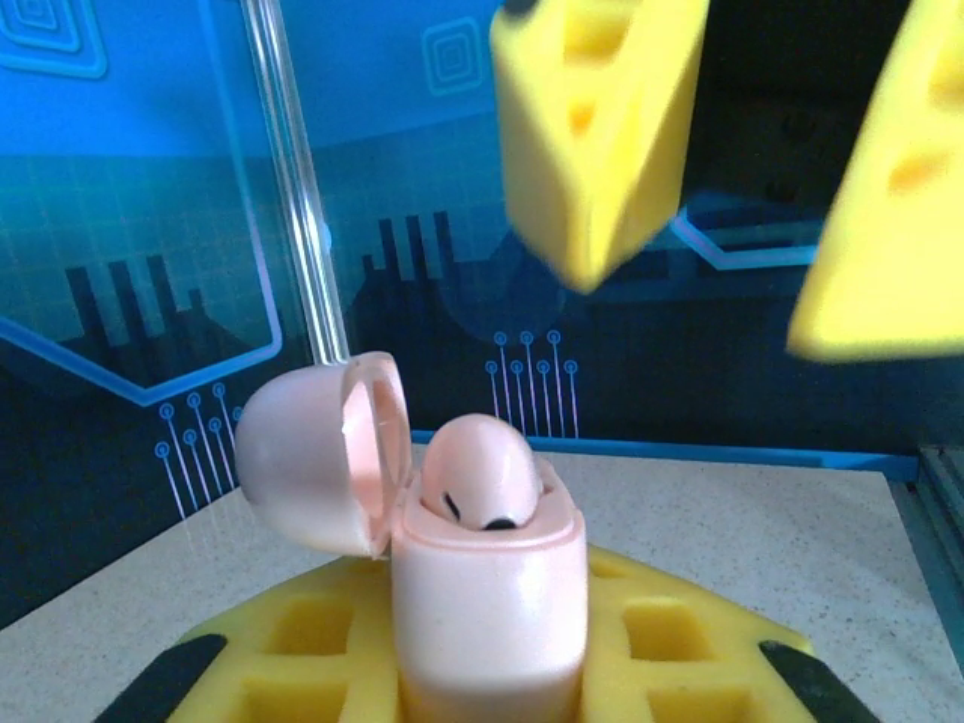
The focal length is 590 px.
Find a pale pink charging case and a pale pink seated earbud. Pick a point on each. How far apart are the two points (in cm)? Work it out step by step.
Pale pink charging case: at (490, 606), depth ≈ 5.1 cm
Pale pink seated earbud: at (479, 478), depth ≈ 6.0 cm
Offset across the image ≈ 0.9 cm
Depth offset = 6.0 - 5.1 = 0.9 cm
Total distance = √(offset across the image² + depth offset²) = √(0.9² + 0.9²) = 1.3 cm
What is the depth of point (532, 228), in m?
0.088
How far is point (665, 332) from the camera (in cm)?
67.6
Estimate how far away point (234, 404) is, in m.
0.744
